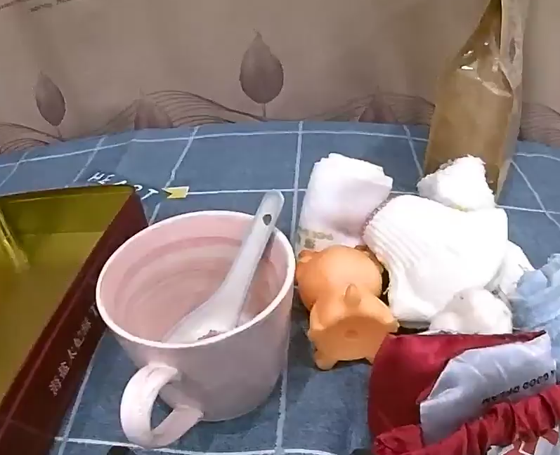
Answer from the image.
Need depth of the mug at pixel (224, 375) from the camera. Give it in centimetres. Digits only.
18.2
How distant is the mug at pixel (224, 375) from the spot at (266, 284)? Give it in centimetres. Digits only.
5.6
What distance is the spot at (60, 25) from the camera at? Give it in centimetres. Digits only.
44.8
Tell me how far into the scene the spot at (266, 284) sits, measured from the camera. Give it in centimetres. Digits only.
22.1
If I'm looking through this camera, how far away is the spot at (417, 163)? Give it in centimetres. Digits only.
43.7
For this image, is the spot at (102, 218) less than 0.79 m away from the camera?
yes
